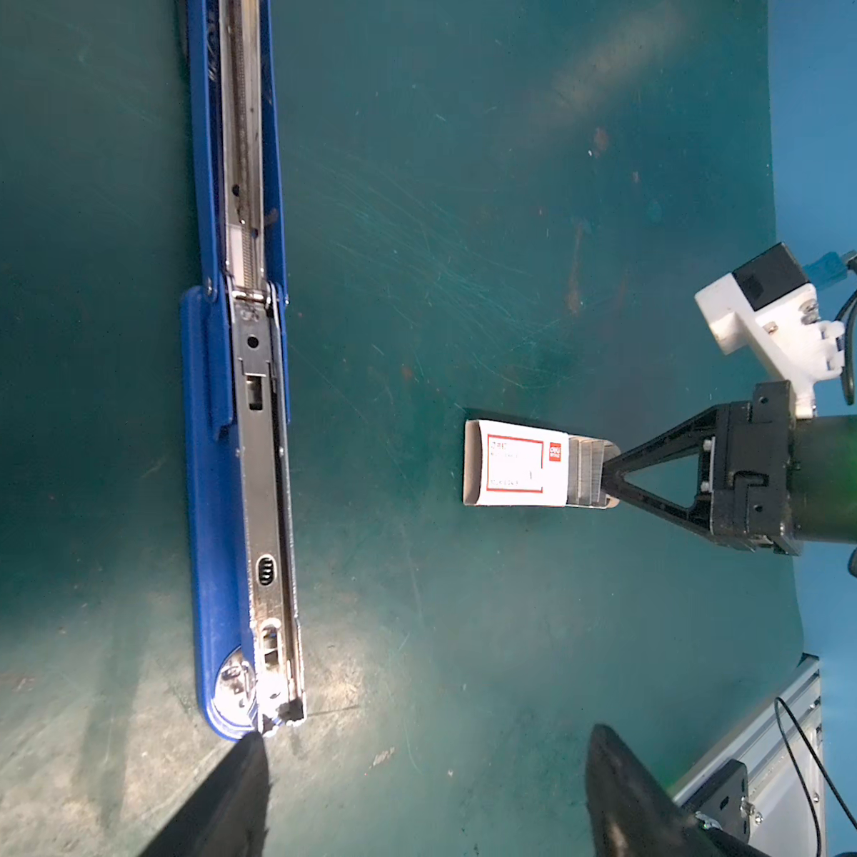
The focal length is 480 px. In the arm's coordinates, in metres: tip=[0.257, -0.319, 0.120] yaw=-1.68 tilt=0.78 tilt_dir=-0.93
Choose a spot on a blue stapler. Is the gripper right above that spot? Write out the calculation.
Blue stapler: at (241, 458)
Where the gripper would land: (282, 652)
Error right in the picture ≈ -0.014 m
Error up in the picture ≈ 0.057 m
Picture right, in the arm's axes = (cos(yaw), sin(yaw)) = (cos(-1.68), sin(-1.68)) = (-0.109, -0.994)
Picture up, in the arm's axes = (-sin(yaw), cos(yaw)) = (0.994, -0.109)
Move = error right × picture right + error up × picture up = -0.014 × (-0.109, -0.994) + 0.057 × (0.994, -0.109) = (0.058, 0.008) m
Goal = tip + move = (0.257, -0.319) + (0.058, 0.008) = (0.315, -0.311) m
Distance to move = √(0.058² + 0.008²) = 0.059 m
Lined up (within 0.02 m)? 0.059 ≥ 0.02, so no
